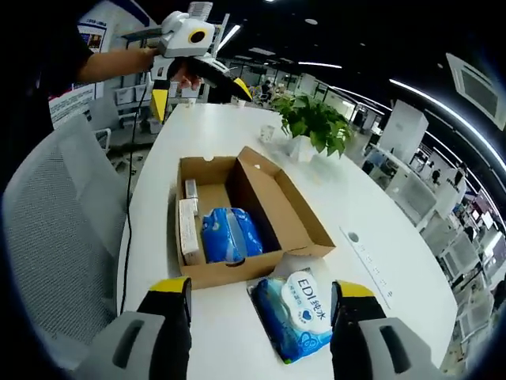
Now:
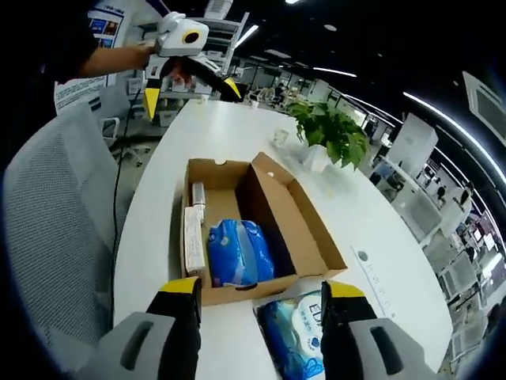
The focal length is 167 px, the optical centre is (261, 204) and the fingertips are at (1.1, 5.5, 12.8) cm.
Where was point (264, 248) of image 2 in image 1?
[252, 230]
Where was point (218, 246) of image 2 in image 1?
[210, 231]
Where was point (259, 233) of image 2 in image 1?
[247, 218]
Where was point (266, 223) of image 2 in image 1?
[254, 209]
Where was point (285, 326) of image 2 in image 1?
[276, 301]
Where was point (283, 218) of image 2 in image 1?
[269, 204]
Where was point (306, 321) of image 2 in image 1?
[295, 294]
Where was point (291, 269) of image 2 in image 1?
[277, 246]
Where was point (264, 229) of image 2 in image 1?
[252, 214]
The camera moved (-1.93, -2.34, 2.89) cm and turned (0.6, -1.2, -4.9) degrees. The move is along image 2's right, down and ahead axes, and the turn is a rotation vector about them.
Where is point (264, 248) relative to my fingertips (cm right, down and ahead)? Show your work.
In image 1: (252, 230)
Lens distortion: small
Corrected for the turn = (252, 230) rotated by (-0.6, 1.2, 4.9) degrees = (253, 231)
Shift in y = 231 − 248 = -17 px
Pixels from centre = 231 − 204 = 27 px
Depth = (focal length × move down − pixels from centre × move ahead) / shift = (167 × (-2.34) − 27 × 2.89) / (-17) = (-390.78 − 78.03) / (-17) = -468.81 / (-17) = 27.6 cm
Right of the camera ≈ 0.6 cm
Down from the camera ≈ 7.4 cm
From the fingertips = (right, down, depth) − fingertips = (0.6, 7.4, 27.6) − (1.1, 5.5, 12.8) = (-0.5, 1.9, 14.8) cm
If I closed now, would that point be between the fingertips? no
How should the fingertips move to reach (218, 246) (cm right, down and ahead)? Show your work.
In image 1: (210, 231)
Lens distortion: small
Corrected for the turn = (210, 231) rotated by (-0.6, 1.2, 4.9) degrees = (212, 228)
Shift in y = 228 − 246 = -18 px
Pixels from centre = 228 − 204 = 24 px
Depth = (focal length × move down − pixels from centre × move ahead) / shift = (167 × (-2.34) − 24 × 2.89) / (-18) = (-390.78 − 69.36) / (-18) = -460.14 / (-18) = 25.6 cm
Right of the camera ≈ -6.8 cm
Down from the camera ≈ 6.8 cm
From the fingertips = (right, down, depth) − fingertips = (-6.8, 6.8, 25.6) − (1.1, 5.5, 12.8) = (-7.9, 1.3, 12.8) cm
If I closed now, would that point be between the fingertips? no
